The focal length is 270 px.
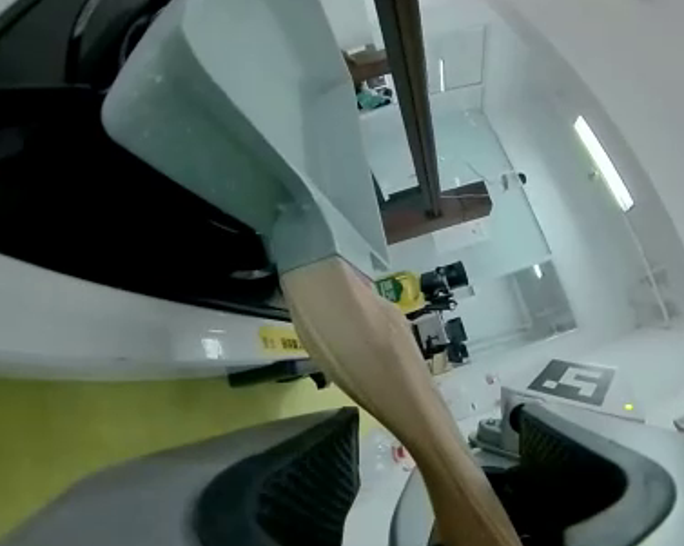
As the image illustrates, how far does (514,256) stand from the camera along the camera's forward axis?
2832 mm

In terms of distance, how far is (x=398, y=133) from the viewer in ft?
12.326

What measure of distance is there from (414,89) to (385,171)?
130.01 inches

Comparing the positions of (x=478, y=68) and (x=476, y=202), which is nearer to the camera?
(x=476, y=202)

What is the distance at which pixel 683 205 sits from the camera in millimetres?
677

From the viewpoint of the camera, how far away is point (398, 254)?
3408mm

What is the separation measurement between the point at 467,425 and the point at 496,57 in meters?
4.253

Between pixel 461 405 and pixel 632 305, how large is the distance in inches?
98.16

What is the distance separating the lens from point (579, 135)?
2.196m

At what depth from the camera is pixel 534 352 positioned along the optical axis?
7.836 ft

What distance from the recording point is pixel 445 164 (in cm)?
343.4

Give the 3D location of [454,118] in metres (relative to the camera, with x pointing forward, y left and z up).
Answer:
(3.571, -1.568, 2.391)

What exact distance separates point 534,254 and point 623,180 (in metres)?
1.884

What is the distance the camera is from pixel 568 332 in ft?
7.555

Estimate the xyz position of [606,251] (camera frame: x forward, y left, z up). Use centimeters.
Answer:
(219.3, -304.1, 27.4)

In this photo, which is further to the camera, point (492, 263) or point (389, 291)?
point (492, 263)

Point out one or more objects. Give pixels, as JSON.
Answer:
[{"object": "frying pan handle", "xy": [365, 347]}]

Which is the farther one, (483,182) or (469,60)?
(469,60)
